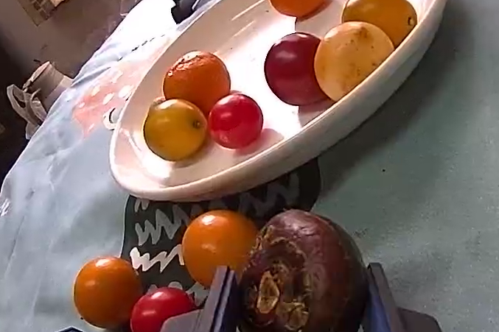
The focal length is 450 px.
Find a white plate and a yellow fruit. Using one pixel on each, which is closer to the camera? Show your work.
White plate: pixel (240, 27), depth ≈ 37.7 cm
Yellow fruit: pixel (351, 50), depth ≈ 19.4 cm
Compare the depths: 19.4 < 37.7
Answer: yellow fruit
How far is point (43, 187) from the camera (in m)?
0.414
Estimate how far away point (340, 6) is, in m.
0.310
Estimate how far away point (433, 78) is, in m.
0.207
